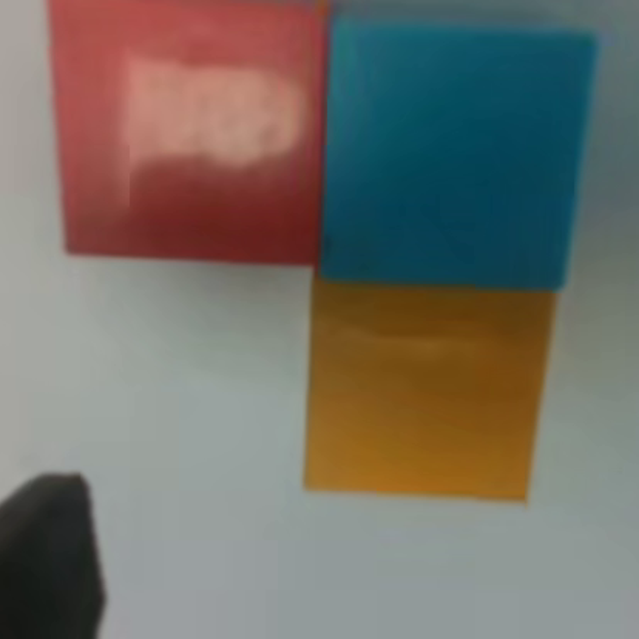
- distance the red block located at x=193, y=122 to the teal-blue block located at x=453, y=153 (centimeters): 3.9
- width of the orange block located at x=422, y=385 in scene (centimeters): 3.9
